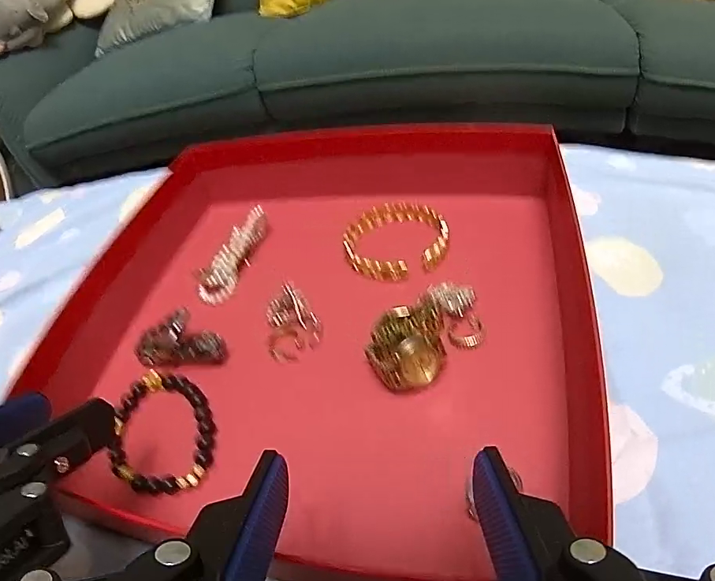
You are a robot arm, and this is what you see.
Prompt: Order the point at x=609, y=234 and the point at x=366, y=532 by distance to the camera: which is closest? Return JSON.
Response: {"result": "point at x=366, y=532"}

Prompt: Where along the depth axis is the point at x=459, y=158, counting from the camera? [millimeters] Return JSON.
Response: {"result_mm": 280}

Prompt: I'd like to know the distance between the point at x=333, y=374 and the point at x=477, y=249. [millimeters] Return JSON.
Response: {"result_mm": 107}

Prompt: Compare the point at x=333, y=374 with the point at x=605, y=470: which one is closer to the camera? Return JSON.
Response: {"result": "point at x=605, y=470"}

